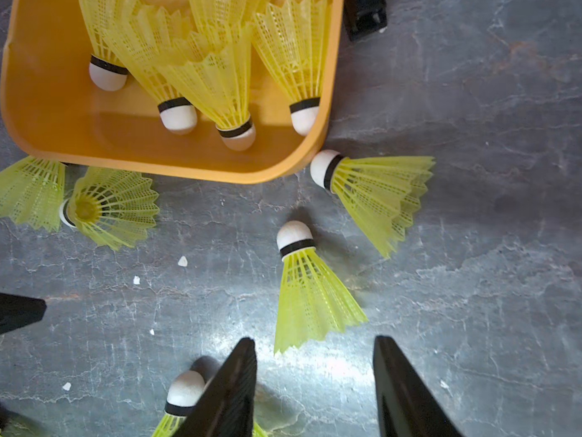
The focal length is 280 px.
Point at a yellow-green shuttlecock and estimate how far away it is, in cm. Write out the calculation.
Location: (21, 194)
Endpoints: (9, 217), (21, 160)
Size in pixels = √((21 − 9)² + (217 − 160)²) = 58 px
Real size ≈ 4.8 cm
Depth = focal length × real size / size in pixels = 280 × 4.8 / 58 = 23.2 cm
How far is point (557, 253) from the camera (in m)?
0.187
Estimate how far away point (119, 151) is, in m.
0.253
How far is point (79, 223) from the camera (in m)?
0.217
